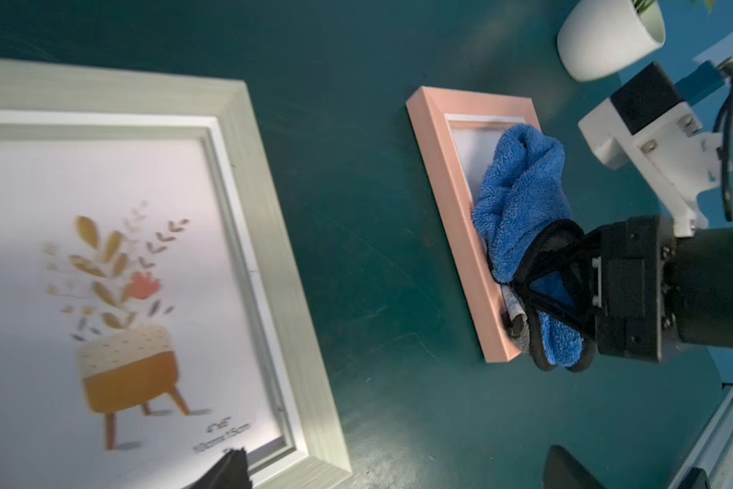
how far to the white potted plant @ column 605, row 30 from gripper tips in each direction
right by 21.5 cm, up by 11.5 cm, forward by 34.3 cm

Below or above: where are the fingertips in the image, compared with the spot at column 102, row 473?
above

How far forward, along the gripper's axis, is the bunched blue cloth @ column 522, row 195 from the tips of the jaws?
about 15.4 cm

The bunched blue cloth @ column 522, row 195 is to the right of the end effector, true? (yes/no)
yes

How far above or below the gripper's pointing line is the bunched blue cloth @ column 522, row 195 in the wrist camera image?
up by 1.3 cm

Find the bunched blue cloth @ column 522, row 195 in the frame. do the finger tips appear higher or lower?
lower

